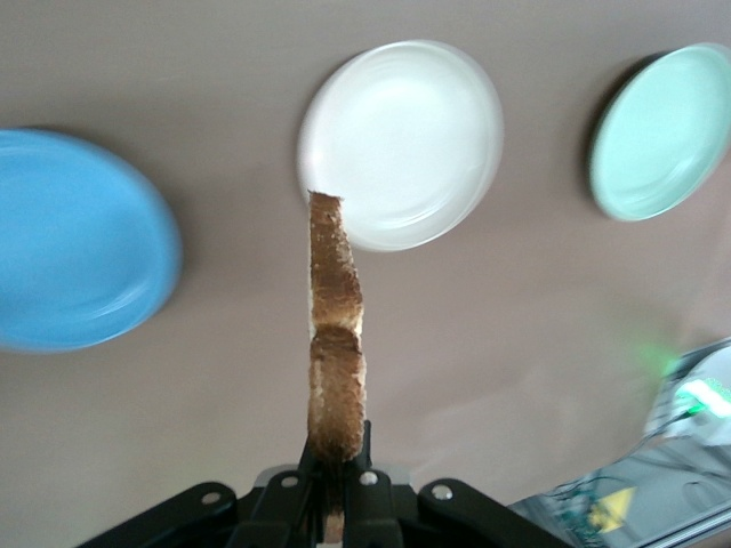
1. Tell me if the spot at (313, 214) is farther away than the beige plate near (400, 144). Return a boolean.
False
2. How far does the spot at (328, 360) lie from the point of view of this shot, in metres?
0.124 m.
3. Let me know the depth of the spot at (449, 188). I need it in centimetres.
47.2 cm.
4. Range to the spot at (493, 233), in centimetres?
53.8 cm.
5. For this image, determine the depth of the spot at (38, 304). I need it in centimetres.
40.5 cm.
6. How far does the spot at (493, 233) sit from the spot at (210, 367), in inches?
14.5 in.
